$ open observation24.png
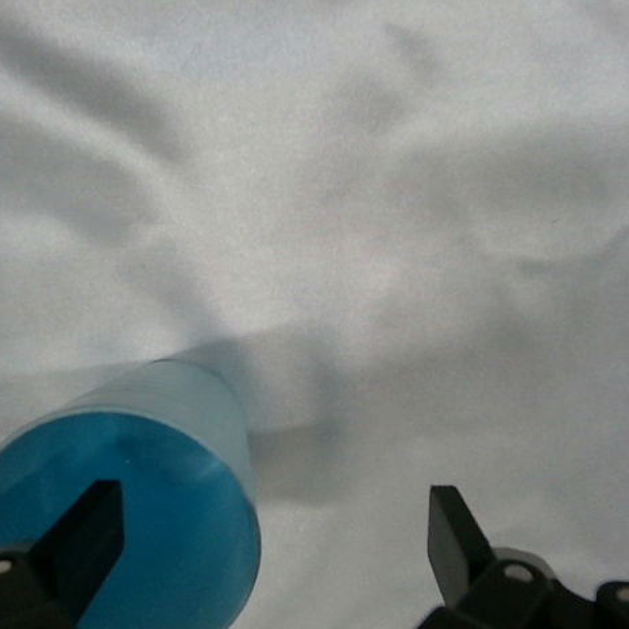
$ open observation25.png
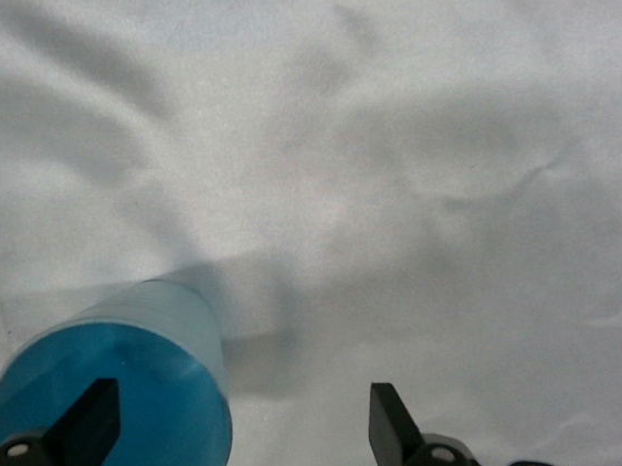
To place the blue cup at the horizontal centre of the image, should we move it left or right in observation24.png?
Right
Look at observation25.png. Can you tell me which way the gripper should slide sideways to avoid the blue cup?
Right
